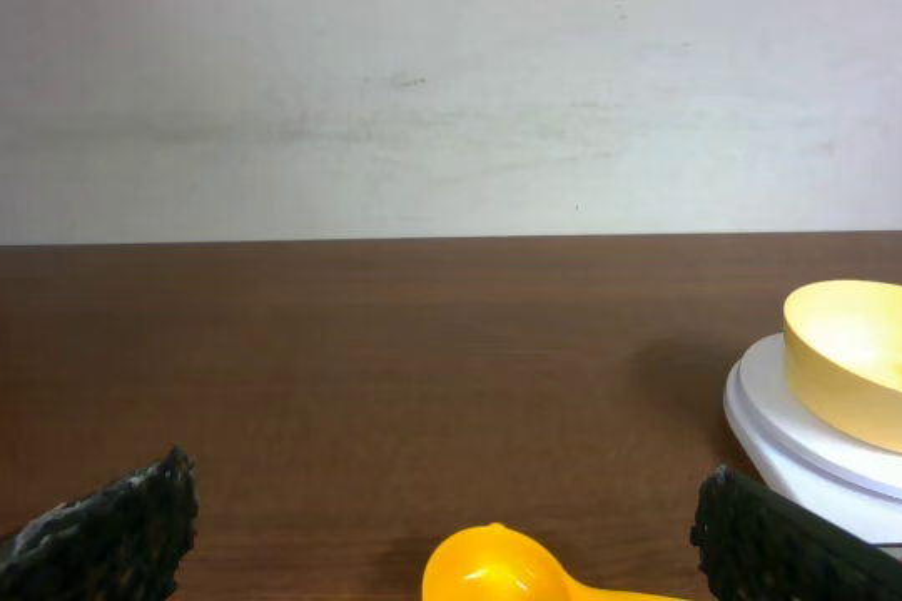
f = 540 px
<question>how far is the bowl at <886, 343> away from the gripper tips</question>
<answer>Close to 36.4cm.</answer>
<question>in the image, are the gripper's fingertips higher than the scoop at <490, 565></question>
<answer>Yes.</answer>
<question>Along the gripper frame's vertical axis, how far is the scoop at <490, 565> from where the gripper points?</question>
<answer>14.3cm down in the tool frame.</answer>
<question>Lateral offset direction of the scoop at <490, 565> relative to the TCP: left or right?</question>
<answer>Right, as far as I can tell.</answer>
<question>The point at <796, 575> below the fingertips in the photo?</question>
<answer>Yes.</answer>
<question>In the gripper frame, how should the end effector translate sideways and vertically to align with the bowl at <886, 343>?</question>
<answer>It's 27.1cm right and 10.0cm down.</answer>
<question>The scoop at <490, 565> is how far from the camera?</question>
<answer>The depth is 24.5cm.</answer>
